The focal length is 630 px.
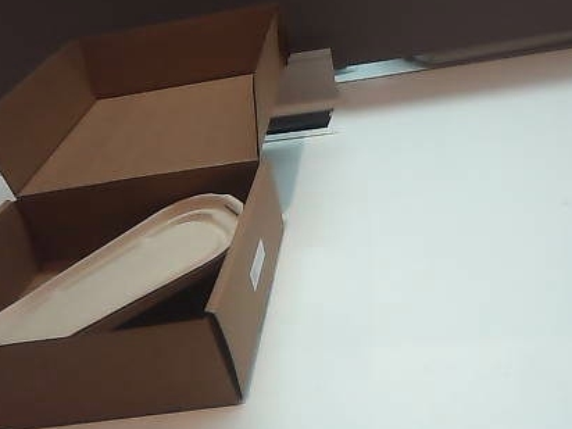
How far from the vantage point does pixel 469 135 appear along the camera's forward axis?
1.869ft

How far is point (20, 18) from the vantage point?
792mm

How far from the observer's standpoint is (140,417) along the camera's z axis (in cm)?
35.5

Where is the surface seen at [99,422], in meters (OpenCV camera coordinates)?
(-0.103, 0.116, 0.359)

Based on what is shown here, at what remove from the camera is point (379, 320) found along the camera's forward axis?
37.6 cm

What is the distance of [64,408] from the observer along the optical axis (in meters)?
0.36

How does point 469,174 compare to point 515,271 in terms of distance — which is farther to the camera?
point 469,174

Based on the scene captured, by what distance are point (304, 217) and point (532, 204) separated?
176mm

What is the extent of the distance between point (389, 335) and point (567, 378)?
10.2cm

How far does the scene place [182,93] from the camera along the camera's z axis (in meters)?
0.62

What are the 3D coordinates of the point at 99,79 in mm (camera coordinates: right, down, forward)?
(-180, -130, 652)

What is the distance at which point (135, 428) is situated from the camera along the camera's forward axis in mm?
349

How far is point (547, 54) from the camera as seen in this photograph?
2.295 feet

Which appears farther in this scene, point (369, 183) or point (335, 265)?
point (369, 183)

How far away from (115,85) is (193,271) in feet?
1.07

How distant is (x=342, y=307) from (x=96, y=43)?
1.288 ft

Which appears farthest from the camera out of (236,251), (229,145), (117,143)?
(117,143)

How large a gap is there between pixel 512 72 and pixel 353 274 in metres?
0.38

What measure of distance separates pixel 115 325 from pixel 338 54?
1.531 ft

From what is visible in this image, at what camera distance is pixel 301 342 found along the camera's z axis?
377 mm

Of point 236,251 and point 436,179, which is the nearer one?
point 236,251

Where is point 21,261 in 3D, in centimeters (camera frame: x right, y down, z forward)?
(-19.9, 3.7, 50.4)

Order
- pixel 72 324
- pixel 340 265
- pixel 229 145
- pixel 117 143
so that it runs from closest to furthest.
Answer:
pixel 72 324, pixel 340 265, pixel 229 145, pixel 117 143
